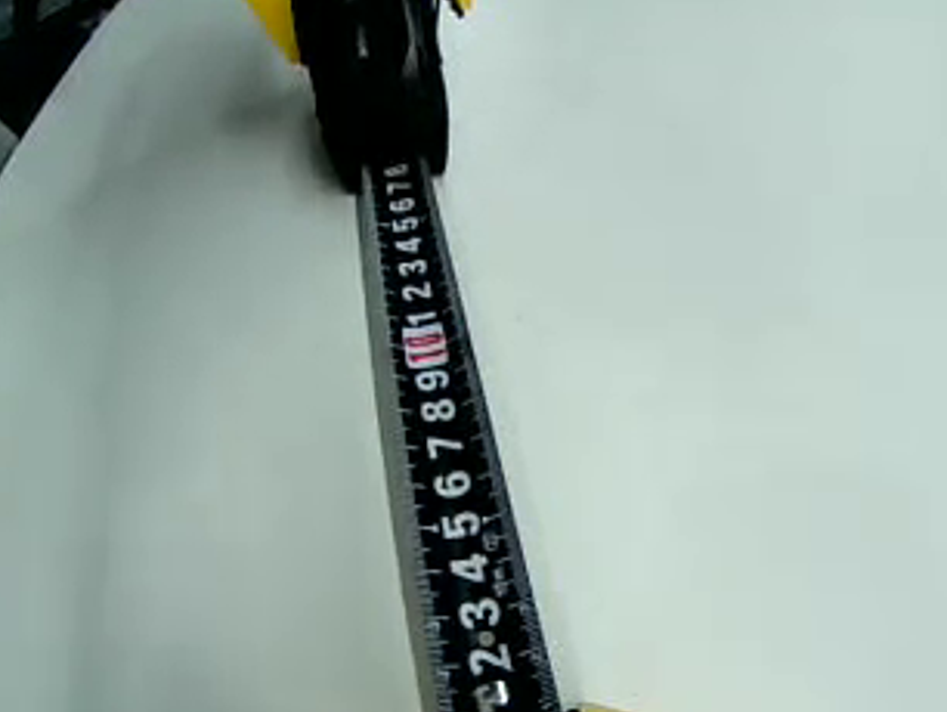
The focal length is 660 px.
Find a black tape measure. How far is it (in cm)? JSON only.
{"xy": [487, 679], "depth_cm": 11.5}
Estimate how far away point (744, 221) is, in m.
0.20
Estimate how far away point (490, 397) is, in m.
0.17
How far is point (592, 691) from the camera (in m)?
0.13
